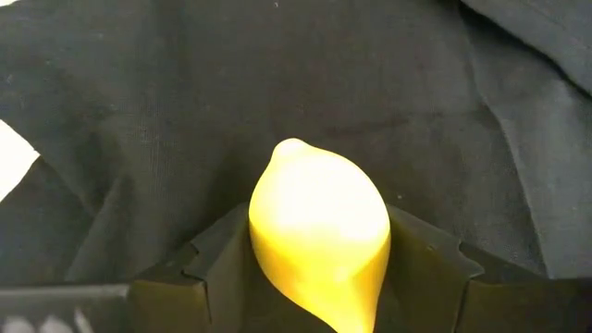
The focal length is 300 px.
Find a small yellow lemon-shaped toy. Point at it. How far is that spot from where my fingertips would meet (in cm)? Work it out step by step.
Where the fingertips would meet: pixel (323, 216), depth ≈ 10.9 cm
Small yellow lemon-shaped toy: pixel (319, 226), depth ≈ 8.1 cm
Ahead = object depth − fingertip depth = 8.1 − 10.9 = -2.8 cm
Right of the fingertips ≈ -0.4 cm
Down from the fingertips ≈ -0.2 cm
Total distance = √(ahead² + right² + down²) = √((-2.8)² + (-0.4)² + (-0.2)²) = 2.8 cm
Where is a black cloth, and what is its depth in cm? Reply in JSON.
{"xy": [159, 89], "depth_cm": 10.6}
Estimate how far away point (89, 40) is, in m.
0.112
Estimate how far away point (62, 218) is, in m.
0.107
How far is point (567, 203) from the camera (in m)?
0.103
